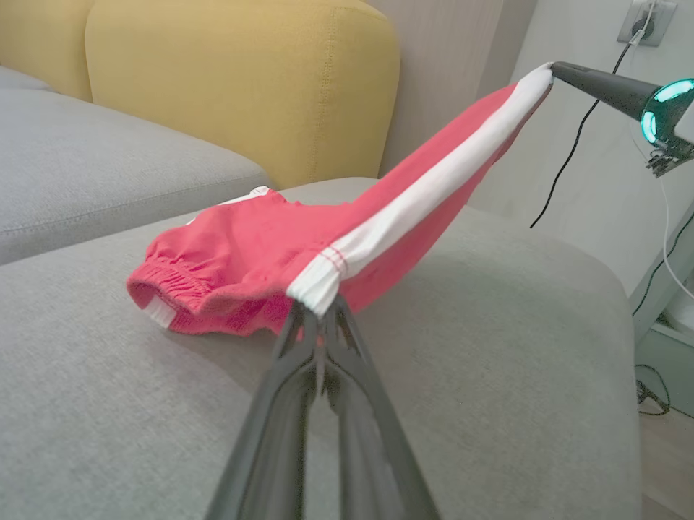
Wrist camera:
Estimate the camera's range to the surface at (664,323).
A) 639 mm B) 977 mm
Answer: B) 977 mm
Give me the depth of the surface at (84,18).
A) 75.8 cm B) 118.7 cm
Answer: B) 118.7 cm
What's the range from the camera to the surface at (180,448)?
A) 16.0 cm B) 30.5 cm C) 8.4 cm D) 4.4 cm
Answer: A) 16.0 cm
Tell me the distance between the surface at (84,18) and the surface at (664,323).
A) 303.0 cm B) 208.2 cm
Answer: B) 208.2 cm
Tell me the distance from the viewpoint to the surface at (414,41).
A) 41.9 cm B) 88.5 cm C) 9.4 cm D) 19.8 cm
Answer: B) 88.5 cm
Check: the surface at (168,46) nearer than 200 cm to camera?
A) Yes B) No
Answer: A) Yes
